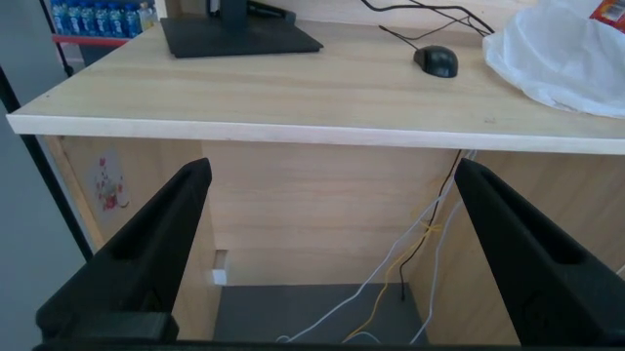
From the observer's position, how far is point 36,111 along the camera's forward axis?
290mm

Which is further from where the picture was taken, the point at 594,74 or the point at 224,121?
the point at 594,74

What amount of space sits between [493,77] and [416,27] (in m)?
0.30

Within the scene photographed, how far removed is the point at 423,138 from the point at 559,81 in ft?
0.74

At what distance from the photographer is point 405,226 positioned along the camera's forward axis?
111.2 centimetres

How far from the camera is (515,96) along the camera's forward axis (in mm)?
437

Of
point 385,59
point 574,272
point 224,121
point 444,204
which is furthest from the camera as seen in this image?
point 444,204

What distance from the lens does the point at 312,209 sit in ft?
3.40

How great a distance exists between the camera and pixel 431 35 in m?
0.69

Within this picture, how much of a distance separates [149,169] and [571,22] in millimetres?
635

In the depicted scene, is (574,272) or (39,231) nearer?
(574,272)

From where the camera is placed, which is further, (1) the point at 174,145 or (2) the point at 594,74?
(1) the point at 174,145

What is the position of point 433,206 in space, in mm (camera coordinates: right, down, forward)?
(389, 73, 1046)

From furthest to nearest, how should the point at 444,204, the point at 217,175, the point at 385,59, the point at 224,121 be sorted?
the point at 444,204
the point at 217,175
the point at 385,59
the point at 224,121

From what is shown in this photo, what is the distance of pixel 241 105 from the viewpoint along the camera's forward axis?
33.4 centimetres

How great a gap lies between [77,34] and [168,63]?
5.129ft

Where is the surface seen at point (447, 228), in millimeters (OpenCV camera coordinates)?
(431, 144, 1031)

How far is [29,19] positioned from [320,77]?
1.86 meters

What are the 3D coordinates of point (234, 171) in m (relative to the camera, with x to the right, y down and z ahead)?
(-0.220, -0.035, 0.914)

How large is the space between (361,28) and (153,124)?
0.54m

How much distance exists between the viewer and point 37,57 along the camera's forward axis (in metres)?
1.63

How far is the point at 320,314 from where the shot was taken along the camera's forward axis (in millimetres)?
1189

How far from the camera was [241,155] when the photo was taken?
884mm
